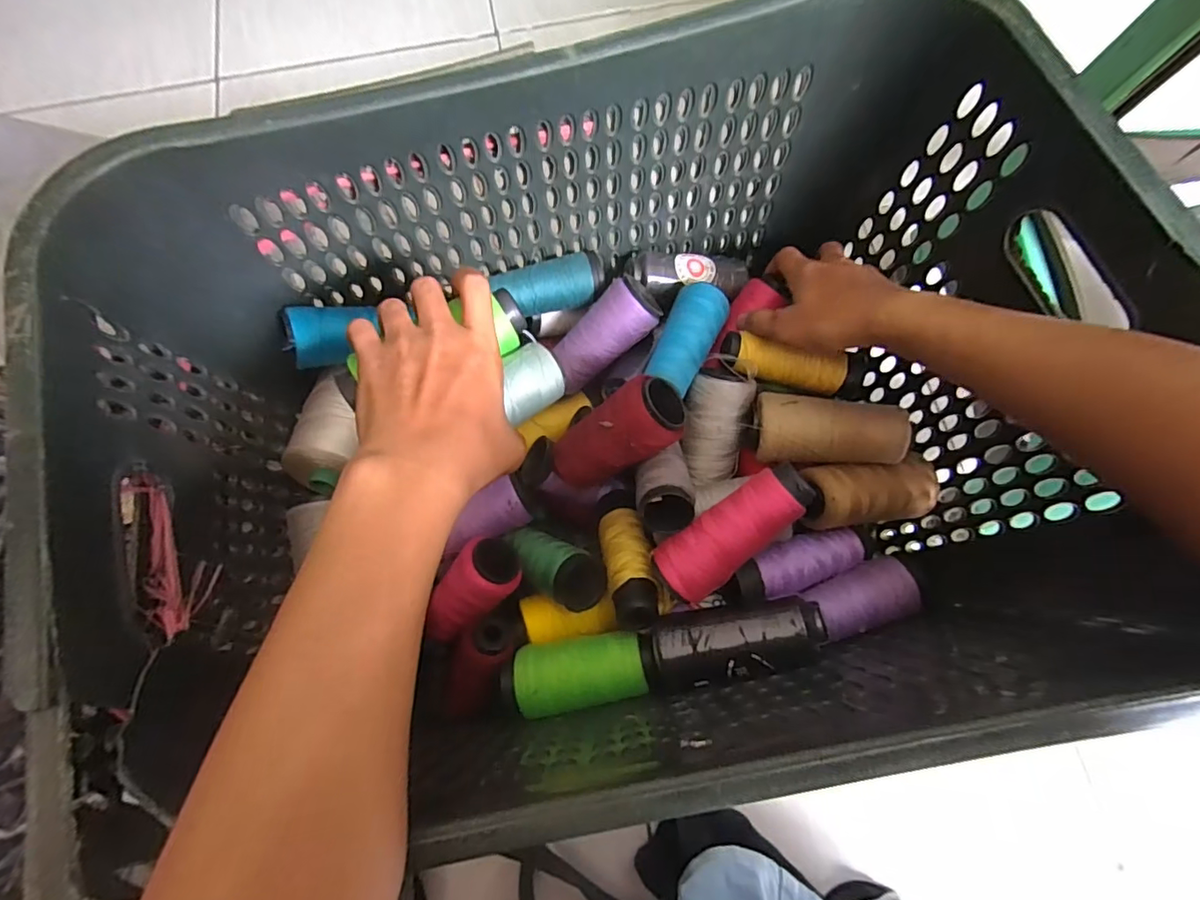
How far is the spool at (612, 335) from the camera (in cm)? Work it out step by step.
Edge pixels: (563, 391), (658, 306)
Real size ≈ 10.8 cm
Size in the image = √((658 − 563)² + (391 − 306)²) = 127 px
Focal length ≈ 540 px
Distance = focal length × real size / size in the image = 540 × 10.8 / 127 = 45.9 cm
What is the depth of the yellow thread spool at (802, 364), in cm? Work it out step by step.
Edge pixels: (720, 351), (862, 380)
Real size ≈ 11.9 cm
Size in the image = √((862 − 720)² + (380 − 351)²) = 145 px
Distance = focal length × real size / size in the image = 540 × 11.9 / 145 = 44.3 cm
